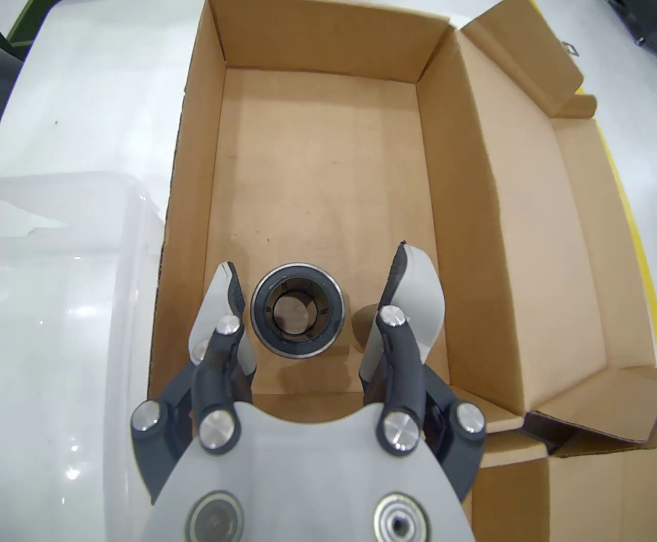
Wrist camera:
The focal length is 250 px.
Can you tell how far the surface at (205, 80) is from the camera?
I'd estimate 18.9 centimeters.
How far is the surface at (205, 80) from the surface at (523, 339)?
Best guess: 29.7 centimeters.
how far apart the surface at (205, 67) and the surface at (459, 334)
Close to 29.6 centimeters.
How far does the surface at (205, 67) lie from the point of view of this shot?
18.9 centimeters, roughly.
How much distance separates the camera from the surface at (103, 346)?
That's 18.3 centimeters.
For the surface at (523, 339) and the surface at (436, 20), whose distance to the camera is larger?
The surface at (436, 20) is the farther one.
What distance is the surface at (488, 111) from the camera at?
The surface at (488, 111) sits about 19.1 centimeters away.
